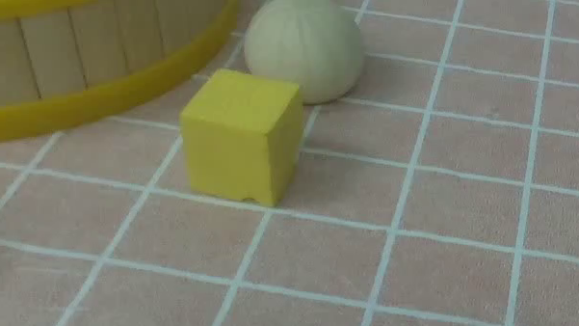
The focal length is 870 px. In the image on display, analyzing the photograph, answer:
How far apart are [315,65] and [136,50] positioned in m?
0.077

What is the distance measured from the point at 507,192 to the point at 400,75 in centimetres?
9.3

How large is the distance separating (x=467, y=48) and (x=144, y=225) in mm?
179

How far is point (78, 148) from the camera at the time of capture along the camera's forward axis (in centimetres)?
38.6

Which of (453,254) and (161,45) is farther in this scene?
(161,45)

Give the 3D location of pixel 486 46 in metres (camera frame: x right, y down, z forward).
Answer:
(0.095, -0.057, 0.420)

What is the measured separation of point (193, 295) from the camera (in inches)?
12.03

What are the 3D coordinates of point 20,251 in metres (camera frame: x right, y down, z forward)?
(-0.097, 0.033, 0.337)

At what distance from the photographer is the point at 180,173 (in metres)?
0.363

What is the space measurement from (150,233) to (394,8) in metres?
0.198

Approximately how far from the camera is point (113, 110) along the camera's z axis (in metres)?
0.400

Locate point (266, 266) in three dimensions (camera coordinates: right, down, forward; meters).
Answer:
(-0.008, 0.037, 0.311)

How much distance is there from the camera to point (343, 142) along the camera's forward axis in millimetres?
374

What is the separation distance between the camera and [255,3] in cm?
47.6

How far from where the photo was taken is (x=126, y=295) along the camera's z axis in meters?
0.310

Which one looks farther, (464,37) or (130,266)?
(464,37)

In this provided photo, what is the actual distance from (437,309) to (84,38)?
18.4 centimetres

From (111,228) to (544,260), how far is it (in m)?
0.162

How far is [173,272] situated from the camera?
0.315 m

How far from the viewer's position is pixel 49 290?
0.317 m
